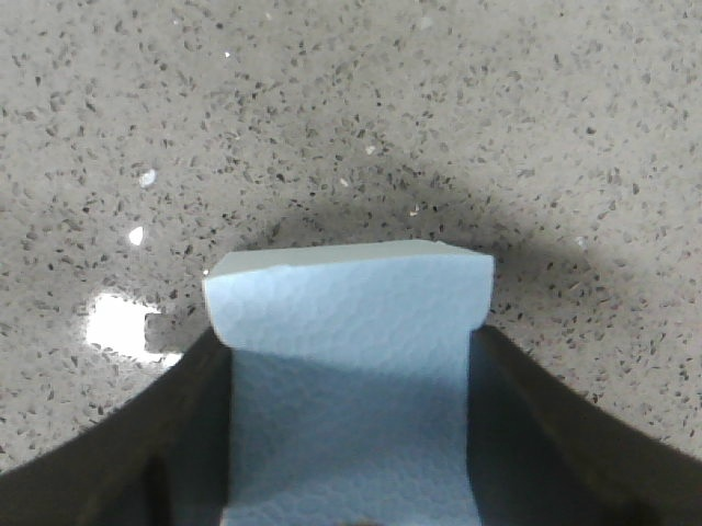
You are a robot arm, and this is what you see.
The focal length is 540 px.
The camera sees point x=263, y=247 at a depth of 17 cm.
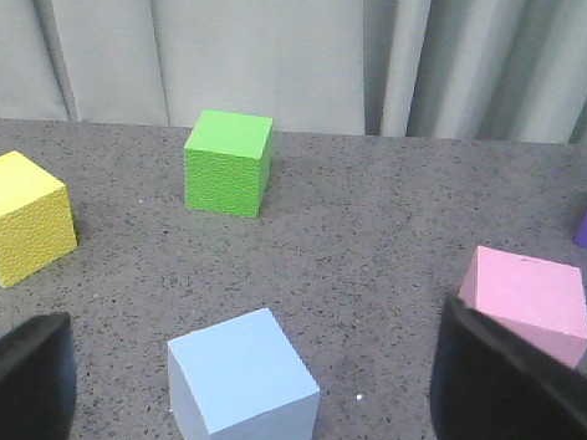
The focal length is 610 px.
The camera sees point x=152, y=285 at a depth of 43 cm.
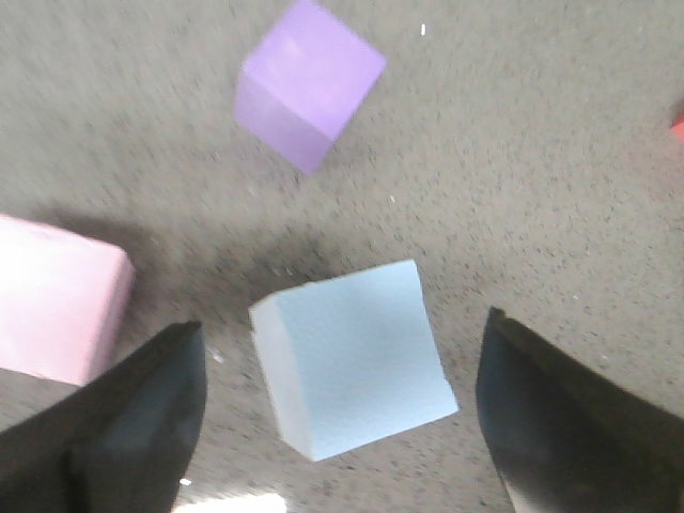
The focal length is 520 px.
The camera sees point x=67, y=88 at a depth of 30 cm.
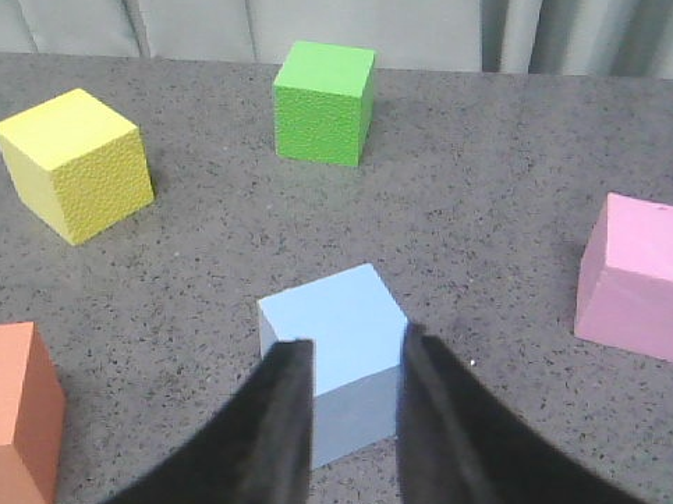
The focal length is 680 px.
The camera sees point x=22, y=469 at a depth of 28 cm.
